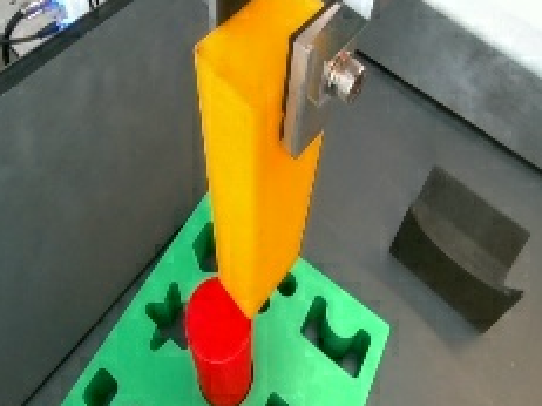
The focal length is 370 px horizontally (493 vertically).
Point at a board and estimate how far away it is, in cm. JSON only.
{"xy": [324, 397], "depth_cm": 33.6}
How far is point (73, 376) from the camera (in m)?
0.395
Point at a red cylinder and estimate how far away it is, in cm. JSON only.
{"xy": [221, 341], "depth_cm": 26.0}
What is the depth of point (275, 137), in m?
0.147
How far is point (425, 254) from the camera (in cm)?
41.8
